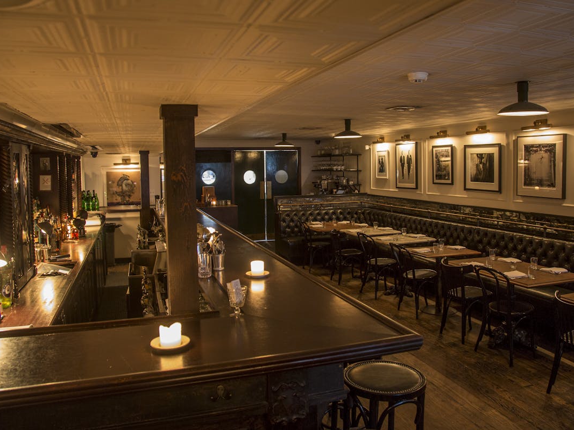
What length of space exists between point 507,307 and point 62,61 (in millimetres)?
4555

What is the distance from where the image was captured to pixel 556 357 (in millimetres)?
4180

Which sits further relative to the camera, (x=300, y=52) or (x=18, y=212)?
(x=18, y=212)

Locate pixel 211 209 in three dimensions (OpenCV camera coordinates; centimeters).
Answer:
(-172, -13, 1119)

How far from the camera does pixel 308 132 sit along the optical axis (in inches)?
416

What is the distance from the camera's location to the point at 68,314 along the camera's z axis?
14.6 ft

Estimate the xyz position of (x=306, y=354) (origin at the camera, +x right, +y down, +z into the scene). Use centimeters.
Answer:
(8, 56, 197)

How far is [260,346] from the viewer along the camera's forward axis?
2072mm

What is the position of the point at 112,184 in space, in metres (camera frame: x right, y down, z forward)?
(-4.30, -0.76, 12.18)

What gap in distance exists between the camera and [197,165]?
13.3 metres

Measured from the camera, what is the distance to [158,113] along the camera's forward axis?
11.0 feet

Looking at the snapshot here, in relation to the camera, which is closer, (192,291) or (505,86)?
(192,291)

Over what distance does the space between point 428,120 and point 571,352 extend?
408 centimetres

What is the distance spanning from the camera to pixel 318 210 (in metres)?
11.1

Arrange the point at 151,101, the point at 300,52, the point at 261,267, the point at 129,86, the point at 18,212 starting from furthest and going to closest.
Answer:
the point at 18,212 → the point at 261,267 → the point at 151,101 → the point at 129,86 → the point at 300,52

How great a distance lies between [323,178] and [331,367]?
38.0 feet

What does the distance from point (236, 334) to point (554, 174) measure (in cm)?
606

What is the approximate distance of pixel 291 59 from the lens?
5.67ft

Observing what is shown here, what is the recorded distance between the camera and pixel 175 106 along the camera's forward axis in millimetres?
2760

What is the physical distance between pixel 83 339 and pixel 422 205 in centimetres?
833

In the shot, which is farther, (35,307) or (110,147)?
(110,147)

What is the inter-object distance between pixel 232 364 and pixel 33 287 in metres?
3.42

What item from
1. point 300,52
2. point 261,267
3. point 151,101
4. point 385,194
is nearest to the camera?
point 300,52
